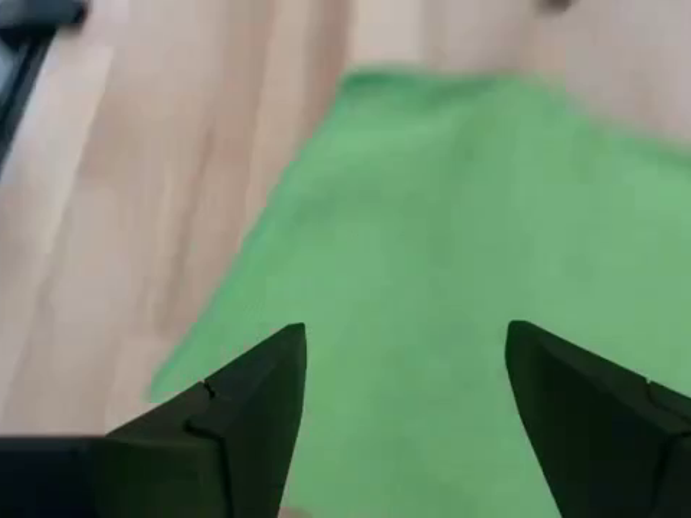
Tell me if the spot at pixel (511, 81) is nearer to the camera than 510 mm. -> yes
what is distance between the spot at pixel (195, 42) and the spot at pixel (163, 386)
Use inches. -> 7.6 in
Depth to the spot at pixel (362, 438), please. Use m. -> 0.182 m
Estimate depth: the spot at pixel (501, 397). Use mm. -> 181 mm
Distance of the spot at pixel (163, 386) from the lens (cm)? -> 19.9 cm
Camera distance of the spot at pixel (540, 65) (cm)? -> 23.7 cm
